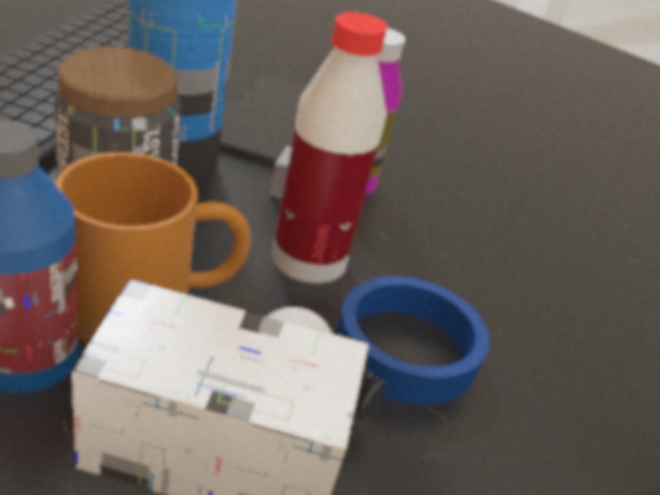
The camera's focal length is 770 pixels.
Which is nearer to the camera, would you say: point [25, 228] or the phone near [262, 121]?
point [25, 228]
Which is farther out, the bottle near [15, 264] or point [95, 208]?
point [95, 208]
Check: the box near [216, 407] nearer than 0.8 metres to camera? Yes or no?
yes
